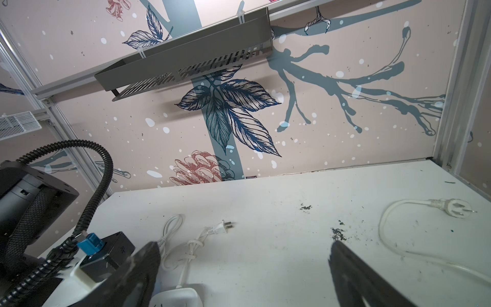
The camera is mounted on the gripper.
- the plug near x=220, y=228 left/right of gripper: Left.
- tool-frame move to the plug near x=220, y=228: 2.1 inches left, 9.8 inches down and 8.8 inches forward.
